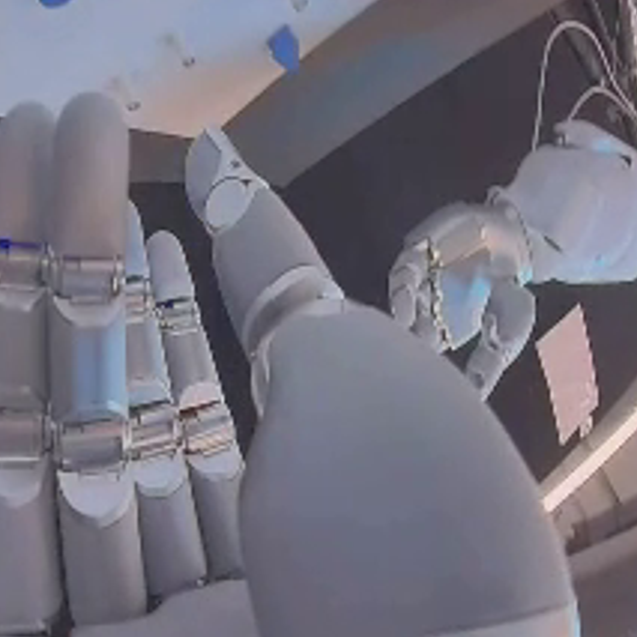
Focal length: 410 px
range to the spot at (x=438, y=100): 29in
farthest of the spot at (x=524, y=73) and the spot at (x=551, y=453): the spot at (x=551, y=453)
Distance (the spot at (x=438, y=100), the spot at (x=171, y=7)): 26in
